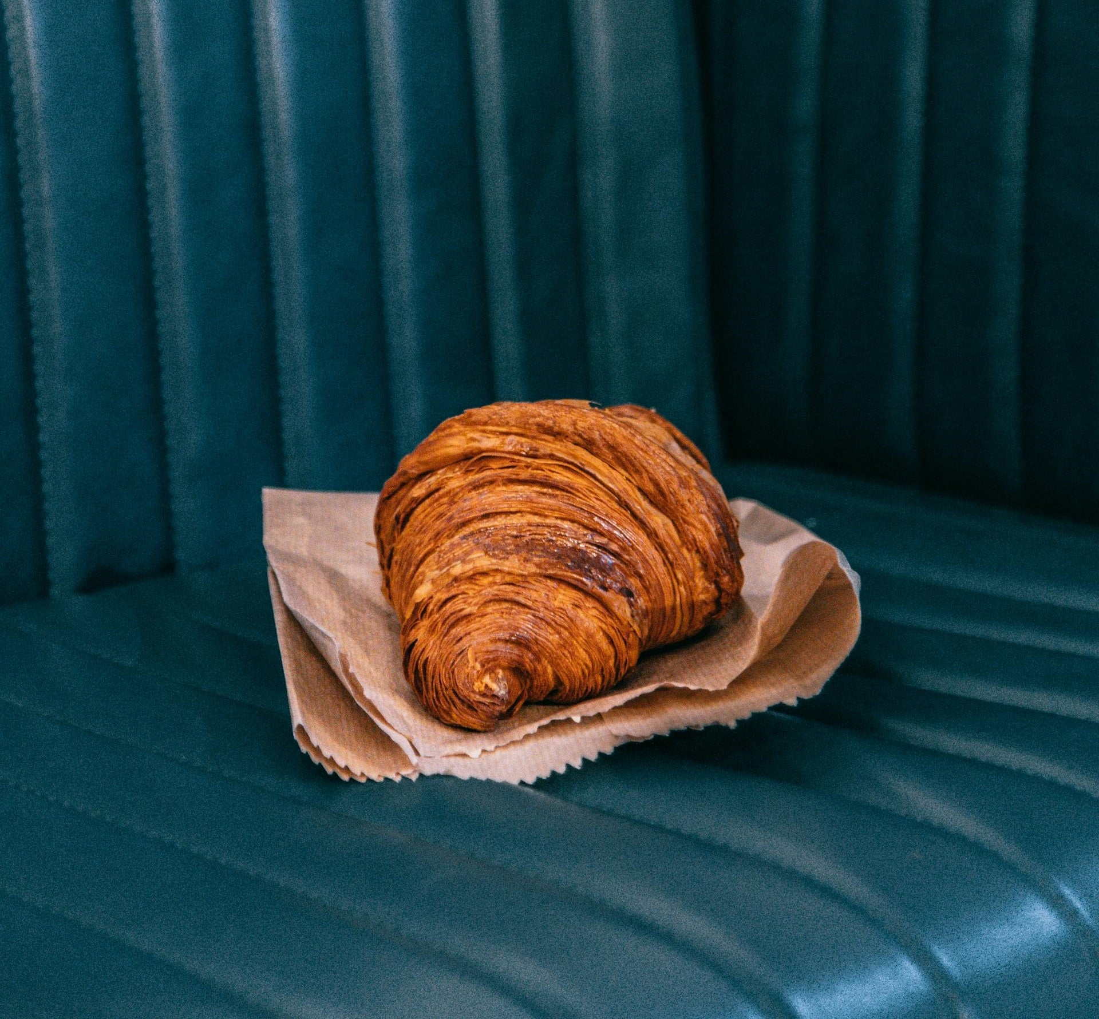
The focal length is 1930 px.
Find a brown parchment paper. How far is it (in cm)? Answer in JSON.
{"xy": [541, 734], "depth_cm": 52.0}
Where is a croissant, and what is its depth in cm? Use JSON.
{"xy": [549, 555], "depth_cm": 53.0}
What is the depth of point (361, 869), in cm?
47.4
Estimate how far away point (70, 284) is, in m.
0.66
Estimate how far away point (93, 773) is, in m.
0.52
